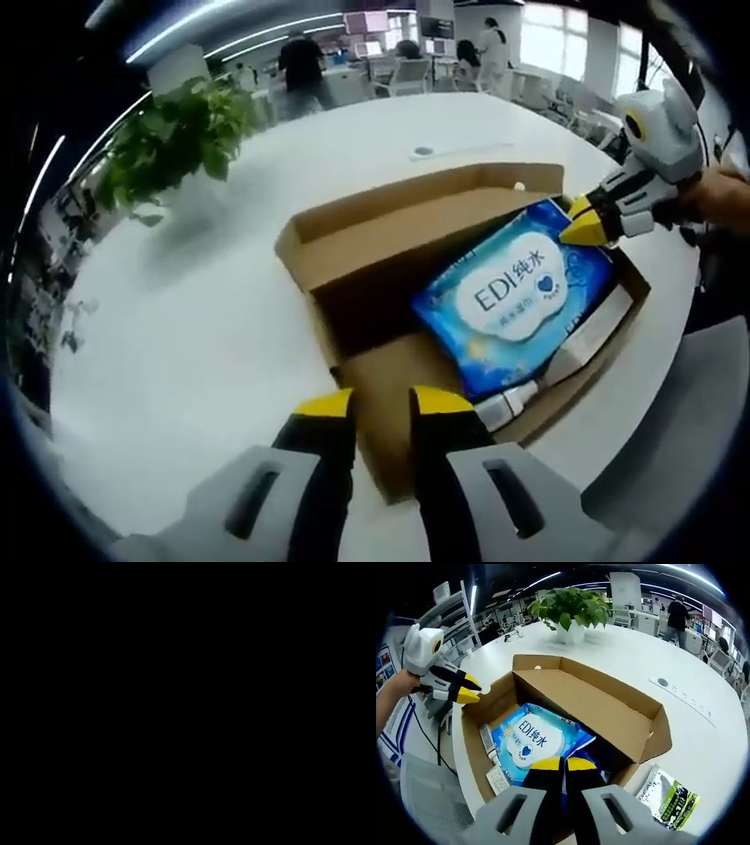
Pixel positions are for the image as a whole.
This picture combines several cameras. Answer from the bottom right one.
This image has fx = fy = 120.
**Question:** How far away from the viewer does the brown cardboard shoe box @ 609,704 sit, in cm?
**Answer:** 21.8 cm

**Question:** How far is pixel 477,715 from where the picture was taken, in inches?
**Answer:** 9.5 in

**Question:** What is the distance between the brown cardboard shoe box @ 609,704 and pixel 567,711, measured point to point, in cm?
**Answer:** 10.1 cm

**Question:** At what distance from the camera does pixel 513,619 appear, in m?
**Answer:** 4.677 m

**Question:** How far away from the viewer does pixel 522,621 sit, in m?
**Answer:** 4.626 m

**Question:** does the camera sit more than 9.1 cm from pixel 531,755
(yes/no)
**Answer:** yes

